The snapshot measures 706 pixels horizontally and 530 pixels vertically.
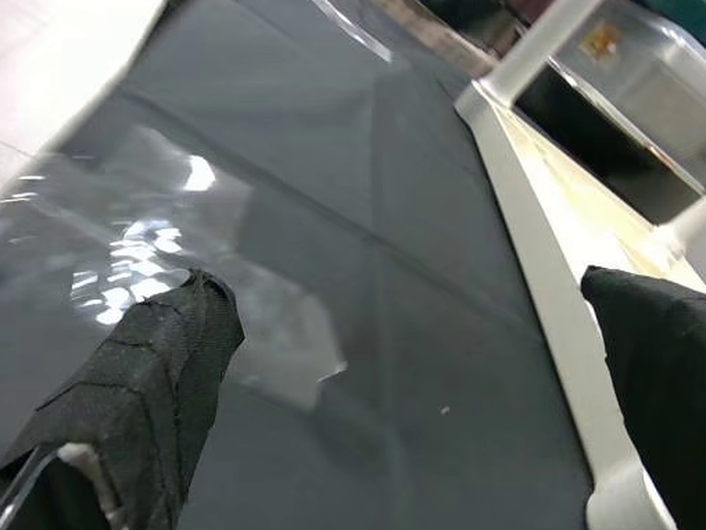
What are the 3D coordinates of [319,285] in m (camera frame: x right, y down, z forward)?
(-0.014, 0.009, 0.241)

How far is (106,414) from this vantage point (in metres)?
0.065

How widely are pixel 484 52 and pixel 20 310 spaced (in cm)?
117.6

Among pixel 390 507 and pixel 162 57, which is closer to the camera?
pixel 390 507

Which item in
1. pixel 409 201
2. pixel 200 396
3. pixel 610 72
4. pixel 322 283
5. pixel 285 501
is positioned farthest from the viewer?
pixel 610 72

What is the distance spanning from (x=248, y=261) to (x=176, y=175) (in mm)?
47

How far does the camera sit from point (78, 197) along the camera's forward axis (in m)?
0.189

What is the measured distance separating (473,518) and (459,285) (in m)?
0.149

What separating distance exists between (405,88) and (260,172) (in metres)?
0.310

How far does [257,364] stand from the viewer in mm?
188

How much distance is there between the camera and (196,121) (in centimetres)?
26.6

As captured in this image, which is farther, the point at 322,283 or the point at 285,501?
the point at 322,283

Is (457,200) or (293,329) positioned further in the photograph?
(457,200)

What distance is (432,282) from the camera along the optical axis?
30.6 centimetres

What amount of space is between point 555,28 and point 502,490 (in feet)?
1.728

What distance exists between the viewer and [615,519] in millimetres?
244

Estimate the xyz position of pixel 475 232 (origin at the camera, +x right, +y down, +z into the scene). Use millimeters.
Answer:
(87, -23, 400)

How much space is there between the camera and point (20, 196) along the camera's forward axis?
0.176m

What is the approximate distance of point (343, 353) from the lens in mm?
219

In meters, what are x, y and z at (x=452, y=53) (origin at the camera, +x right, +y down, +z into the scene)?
(0.205, -0.433, 1.133)

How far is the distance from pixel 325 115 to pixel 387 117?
93 millimetres

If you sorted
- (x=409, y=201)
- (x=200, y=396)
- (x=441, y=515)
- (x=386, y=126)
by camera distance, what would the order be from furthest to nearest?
(x=386, y=126) → (x=409, y=201) → (x=441, y=515) → (x=200, y=396)

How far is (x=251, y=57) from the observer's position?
1.171 ft
